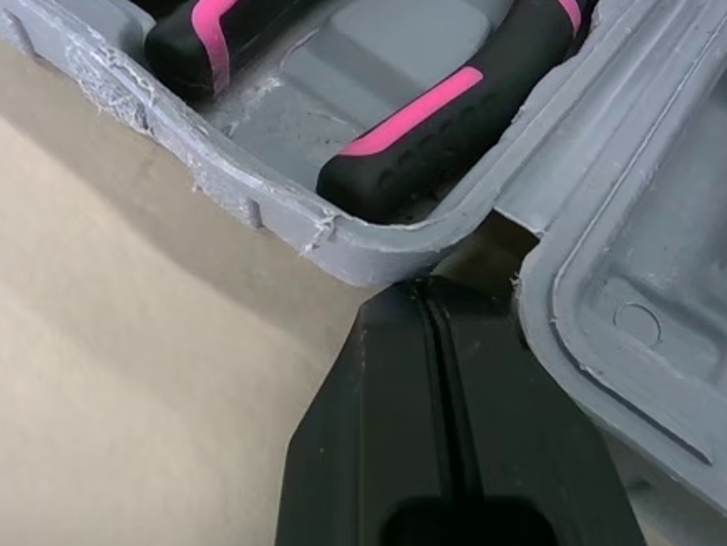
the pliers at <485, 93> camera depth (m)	0.10
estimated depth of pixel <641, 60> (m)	0.11
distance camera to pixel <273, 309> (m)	0.10
